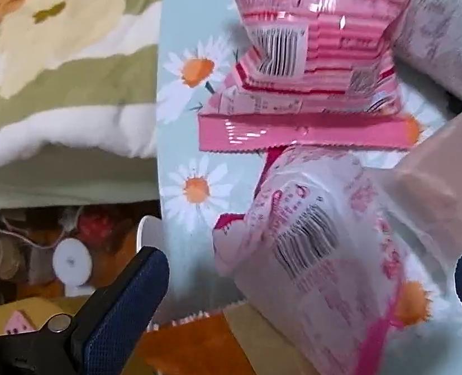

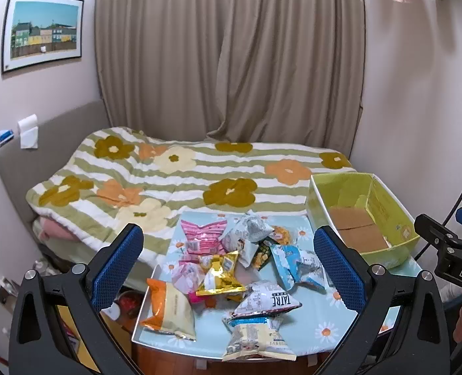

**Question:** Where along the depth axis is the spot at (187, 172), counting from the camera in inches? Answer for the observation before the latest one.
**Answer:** 7.6 in

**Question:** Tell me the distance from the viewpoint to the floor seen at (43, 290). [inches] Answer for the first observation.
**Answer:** 34.6 in

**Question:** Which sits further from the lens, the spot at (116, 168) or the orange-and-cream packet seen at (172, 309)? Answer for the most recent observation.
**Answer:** the spot at (116, 168)

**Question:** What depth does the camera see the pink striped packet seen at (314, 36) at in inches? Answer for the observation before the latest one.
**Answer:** 5.3 in

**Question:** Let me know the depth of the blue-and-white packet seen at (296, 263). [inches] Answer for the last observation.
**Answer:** 15.3 in

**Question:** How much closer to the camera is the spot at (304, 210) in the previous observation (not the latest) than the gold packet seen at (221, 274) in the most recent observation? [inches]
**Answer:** 9.5 in

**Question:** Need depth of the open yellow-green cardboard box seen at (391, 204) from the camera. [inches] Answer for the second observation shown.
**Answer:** 18.5 in

